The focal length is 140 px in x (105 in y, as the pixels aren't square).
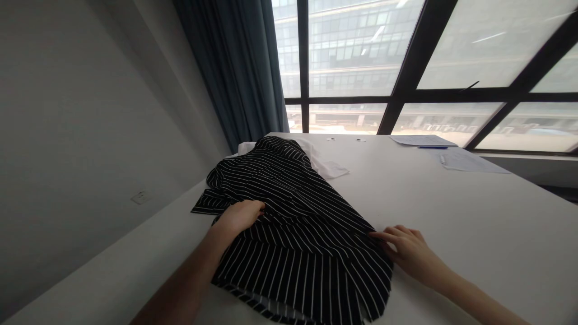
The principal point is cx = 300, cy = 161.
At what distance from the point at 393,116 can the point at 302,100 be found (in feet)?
2.88

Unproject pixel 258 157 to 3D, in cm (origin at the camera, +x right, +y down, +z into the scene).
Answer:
(-15.8, -2.2, 52.7)

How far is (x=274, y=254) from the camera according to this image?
1.029ft

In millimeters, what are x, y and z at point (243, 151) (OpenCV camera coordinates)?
(-248, -64, 610)

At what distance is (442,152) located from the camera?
75.1 centimetres

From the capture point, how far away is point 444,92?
1263 mm

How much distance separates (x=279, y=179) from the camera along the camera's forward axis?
436 millimetres

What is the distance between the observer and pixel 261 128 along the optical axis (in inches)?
57.52

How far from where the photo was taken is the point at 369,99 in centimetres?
130.4

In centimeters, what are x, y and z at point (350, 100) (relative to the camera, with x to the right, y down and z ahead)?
(49.6, -81.8, 140.6)

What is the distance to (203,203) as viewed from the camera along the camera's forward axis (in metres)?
0.44

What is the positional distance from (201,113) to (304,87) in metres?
1.00

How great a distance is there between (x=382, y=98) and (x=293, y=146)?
4.018ft

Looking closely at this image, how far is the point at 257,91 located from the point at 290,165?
1.20 m

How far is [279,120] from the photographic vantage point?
1.33 metres

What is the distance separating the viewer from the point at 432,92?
1.24 m
